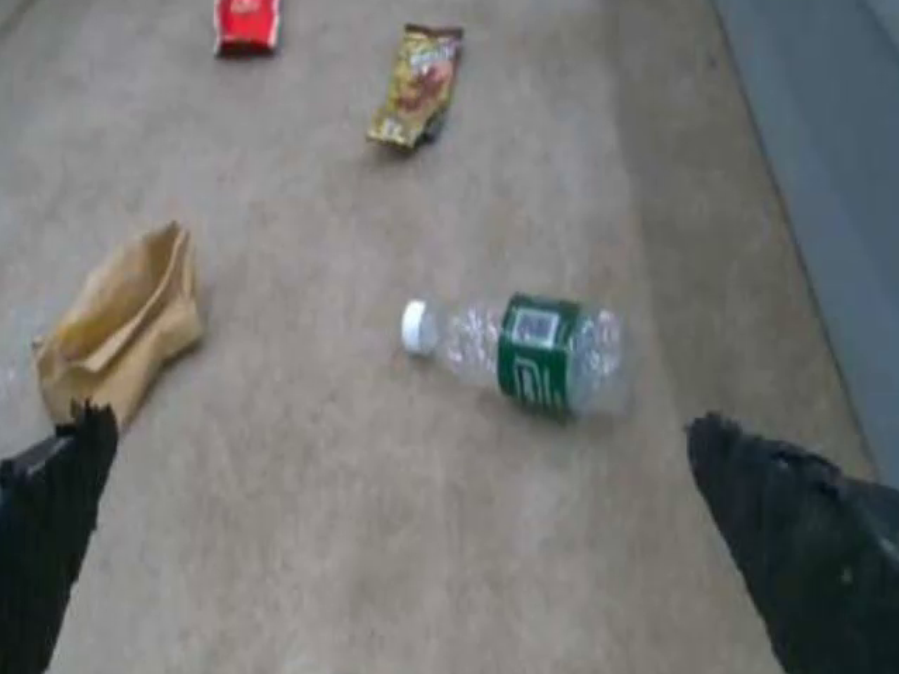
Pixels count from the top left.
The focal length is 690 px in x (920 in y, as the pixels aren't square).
> Give the true size of the bottle along its longest axis. Round it.
18 cm or so.
> How much distance separates the camera from the tan paper bag located at 131,321? Round it.
Depth: 61 cm.
> Which sits further from the lens, the red packet or the bottle?
I'd go with the red packet.
